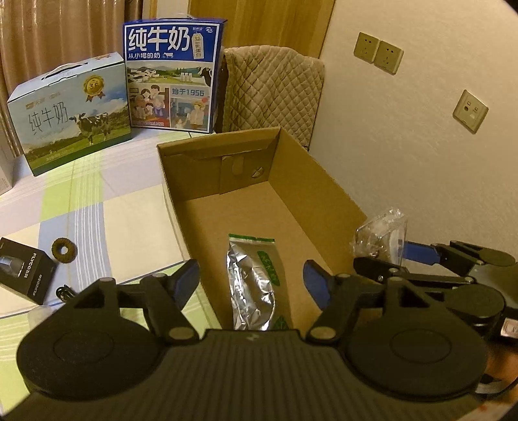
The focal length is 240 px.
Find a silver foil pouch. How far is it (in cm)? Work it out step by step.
Position in the image: (254, 265)
Edge pixels: (229, 284), (285, 278)
Size in pixels = √((285 − 229)² + (284 − 278)²) = 56 px
True size ≈ 7.5 cm
Depth = focal length × true size ÷ size in pixels = 240 × 7.5 ÷ 56 = 32.1 cm
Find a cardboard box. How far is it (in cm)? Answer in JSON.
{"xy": [256, 183], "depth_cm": 47.6}
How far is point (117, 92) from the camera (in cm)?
41.3
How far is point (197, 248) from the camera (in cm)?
36.2
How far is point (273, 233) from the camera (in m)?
0.409
